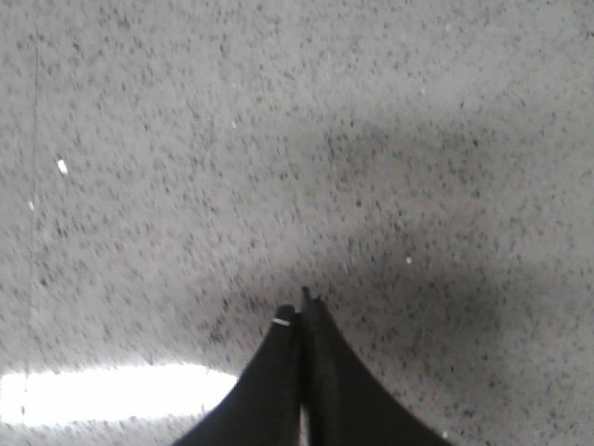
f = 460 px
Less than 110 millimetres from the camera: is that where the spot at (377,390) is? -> yes
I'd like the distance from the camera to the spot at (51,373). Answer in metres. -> ~0.210 metres
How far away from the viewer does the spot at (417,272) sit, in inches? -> ~8.9 inches
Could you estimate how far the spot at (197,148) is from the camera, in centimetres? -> ~22.8 centimetres
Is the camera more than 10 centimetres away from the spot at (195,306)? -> yes
